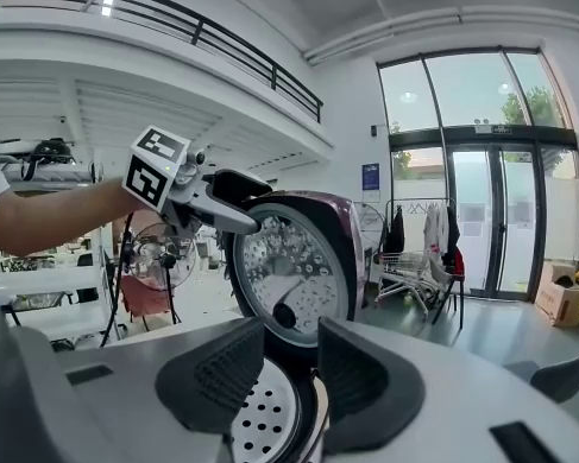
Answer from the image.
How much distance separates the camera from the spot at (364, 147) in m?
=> Around 2.86 metres
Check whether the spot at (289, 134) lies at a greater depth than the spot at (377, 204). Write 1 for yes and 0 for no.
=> 0
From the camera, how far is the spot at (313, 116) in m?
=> Around 3.17 metres
